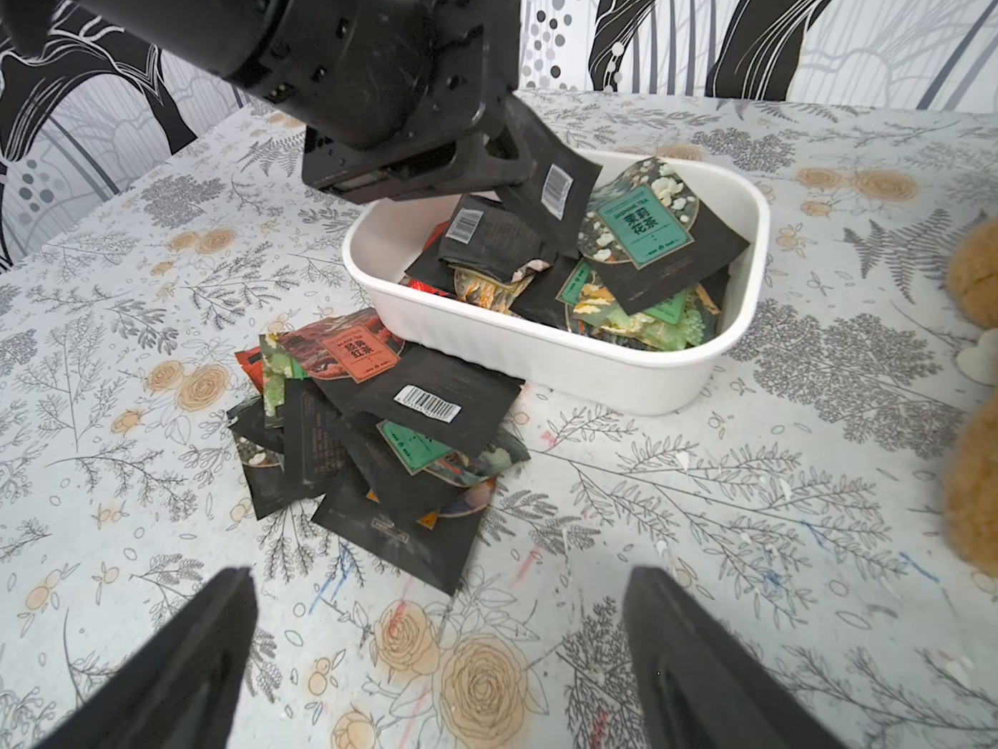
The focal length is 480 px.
In terms of the image's left and right, which way does the loose tea bags @ column 377, row 425 go to reach the black tea bag @ column 554, row 187?
[A] left
[B] right
B
I'm trying to figure out the layout here. Is the storage box @ column 563, row 351 on the left or the right of the loose tea bags @ column 377, row 425 in the photo?
[A] right
[B] left
A
To be placed on the loose tea bags @ column 377, row 425, does the black tea bag @ column 554, row 187 have to go down or up in the frame?
[A] down
[B] up
A
Is advancing the gripper 30 cm enough to take its fingertips past the loose tea bags @ column 377, row 425?
[A] No
[B] Yes
B
Would the gripper fingertips overshoot the storage box @ column 563, row 351 given a forward move of 38 cm?
[A] Yes
[B] No
A
